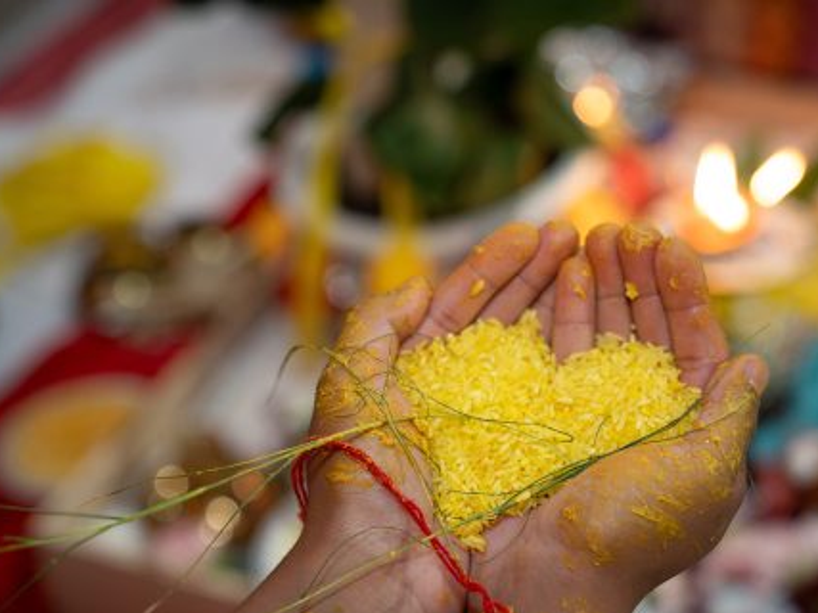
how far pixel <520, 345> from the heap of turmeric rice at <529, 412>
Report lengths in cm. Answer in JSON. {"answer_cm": 2.9}
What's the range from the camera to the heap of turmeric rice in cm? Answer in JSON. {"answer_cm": 55.3}
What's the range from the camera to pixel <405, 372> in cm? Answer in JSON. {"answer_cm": 55.9}
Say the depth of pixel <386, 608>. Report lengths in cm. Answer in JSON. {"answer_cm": 52.5}
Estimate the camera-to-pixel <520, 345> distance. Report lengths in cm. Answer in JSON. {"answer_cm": 56.8}
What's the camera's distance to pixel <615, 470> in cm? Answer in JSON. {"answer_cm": 52.0}
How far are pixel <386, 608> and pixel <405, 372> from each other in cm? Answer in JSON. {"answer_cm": 8.9}
